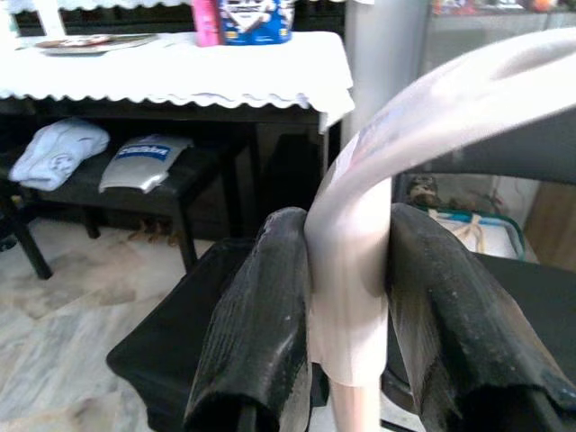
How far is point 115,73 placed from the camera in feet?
2.717

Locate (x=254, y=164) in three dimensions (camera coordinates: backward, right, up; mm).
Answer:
(-1089, -105, 140)

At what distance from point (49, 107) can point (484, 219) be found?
123.6 centimetres

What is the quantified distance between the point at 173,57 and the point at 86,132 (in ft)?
1.321

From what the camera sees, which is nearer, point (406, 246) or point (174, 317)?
point (406, 246)

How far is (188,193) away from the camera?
910 mm

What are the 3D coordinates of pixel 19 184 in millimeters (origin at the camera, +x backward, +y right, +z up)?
(-990, -737, 74)

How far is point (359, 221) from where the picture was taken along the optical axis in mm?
77

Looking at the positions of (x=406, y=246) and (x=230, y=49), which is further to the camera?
(x=230, y=49)

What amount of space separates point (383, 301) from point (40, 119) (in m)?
1.260

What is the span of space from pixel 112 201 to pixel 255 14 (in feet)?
1.811

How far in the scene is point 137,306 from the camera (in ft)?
3.821

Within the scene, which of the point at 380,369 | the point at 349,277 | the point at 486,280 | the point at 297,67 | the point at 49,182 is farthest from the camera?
the point at 49,182

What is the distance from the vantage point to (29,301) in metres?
1.205

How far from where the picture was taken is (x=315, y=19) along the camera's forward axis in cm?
91.6

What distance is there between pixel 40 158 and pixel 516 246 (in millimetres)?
1292

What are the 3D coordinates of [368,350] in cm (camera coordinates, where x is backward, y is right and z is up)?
(-10.5, 2.3, -4.0)

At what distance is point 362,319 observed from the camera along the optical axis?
0.308 ft

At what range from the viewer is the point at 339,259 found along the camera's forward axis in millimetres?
82

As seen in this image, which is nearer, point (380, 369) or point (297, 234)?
point (297, 234)

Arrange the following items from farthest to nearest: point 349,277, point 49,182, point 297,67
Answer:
point 49,182 → point 297,67 → point 349,277

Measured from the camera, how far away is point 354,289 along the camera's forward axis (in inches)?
3.41

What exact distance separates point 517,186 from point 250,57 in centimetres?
89.1
